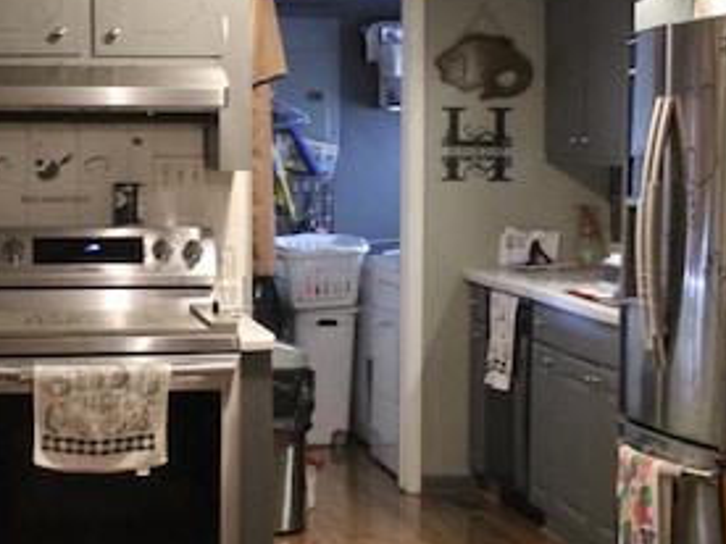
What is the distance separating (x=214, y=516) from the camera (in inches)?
196

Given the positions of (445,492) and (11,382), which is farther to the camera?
(445,492)

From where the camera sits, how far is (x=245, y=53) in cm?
532

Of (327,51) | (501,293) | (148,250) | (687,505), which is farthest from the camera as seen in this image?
(327,51)

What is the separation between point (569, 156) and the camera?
273 inches

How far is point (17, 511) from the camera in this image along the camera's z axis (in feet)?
16.0

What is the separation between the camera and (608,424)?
585 centimetres

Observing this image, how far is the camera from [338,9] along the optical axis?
28.1 feet

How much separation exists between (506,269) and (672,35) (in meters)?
2.55

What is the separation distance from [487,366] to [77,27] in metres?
2.35

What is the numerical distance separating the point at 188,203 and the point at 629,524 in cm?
175

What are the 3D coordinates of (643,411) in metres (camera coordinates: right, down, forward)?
(0.75, 0.37, 4.81)

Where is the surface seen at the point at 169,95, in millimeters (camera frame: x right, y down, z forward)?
(-561, -511, 5132)

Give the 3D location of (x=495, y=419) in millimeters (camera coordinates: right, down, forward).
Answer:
(516, 572, 6943)

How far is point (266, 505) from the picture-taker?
5.00 meters

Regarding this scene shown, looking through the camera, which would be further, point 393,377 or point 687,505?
point 393,377

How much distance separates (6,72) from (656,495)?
2.20 m

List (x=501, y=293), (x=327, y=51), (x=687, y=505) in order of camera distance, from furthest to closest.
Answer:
(x=327, y=51) → (x=501, y=293) → (x=687, y=505)

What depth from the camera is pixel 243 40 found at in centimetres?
530

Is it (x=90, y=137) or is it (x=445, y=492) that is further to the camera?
(x=445, y=492)

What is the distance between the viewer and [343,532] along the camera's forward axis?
21.3 ft

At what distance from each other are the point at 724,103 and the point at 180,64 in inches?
66.3

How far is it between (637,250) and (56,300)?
71.7 inches
